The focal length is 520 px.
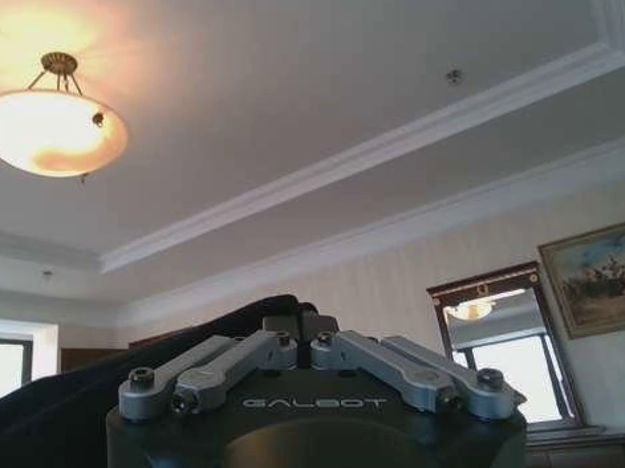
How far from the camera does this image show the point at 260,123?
276.0 centimetres

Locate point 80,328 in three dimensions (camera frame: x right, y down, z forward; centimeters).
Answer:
(-229.7, 93.4, 502.0)

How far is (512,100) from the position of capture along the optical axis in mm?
2774

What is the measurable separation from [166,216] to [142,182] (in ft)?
1.859

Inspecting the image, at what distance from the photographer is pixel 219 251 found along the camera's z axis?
4.179 meters

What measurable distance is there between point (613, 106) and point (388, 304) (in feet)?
6.388

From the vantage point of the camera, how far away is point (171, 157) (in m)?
2.946

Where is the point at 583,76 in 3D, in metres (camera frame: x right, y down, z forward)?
(1.337, -0.786, 2.630)

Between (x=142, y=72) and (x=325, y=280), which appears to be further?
(x=325, y=280)

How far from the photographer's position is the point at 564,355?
10.837 feet

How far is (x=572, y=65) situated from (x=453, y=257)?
5.140ft

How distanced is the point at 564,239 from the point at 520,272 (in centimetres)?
34.1

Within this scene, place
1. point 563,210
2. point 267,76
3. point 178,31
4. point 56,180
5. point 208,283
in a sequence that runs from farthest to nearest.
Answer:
point 208,283
point 563,210
point 56,180
point 267,76
point 178,31

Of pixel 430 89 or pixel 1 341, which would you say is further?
pixel 1 341

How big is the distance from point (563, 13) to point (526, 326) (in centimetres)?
192.5

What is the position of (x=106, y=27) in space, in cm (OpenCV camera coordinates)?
(-80.9, -81.5, 194.1)

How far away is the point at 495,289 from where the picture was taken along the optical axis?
3.560 meters

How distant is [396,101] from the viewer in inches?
109.11

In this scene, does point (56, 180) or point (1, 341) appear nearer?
point (56, 180)

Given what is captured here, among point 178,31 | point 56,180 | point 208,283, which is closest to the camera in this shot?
point 178,31

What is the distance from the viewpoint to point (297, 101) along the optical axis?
103.45 inches

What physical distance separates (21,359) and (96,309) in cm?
81.6

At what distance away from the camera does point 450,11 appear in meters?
2.186
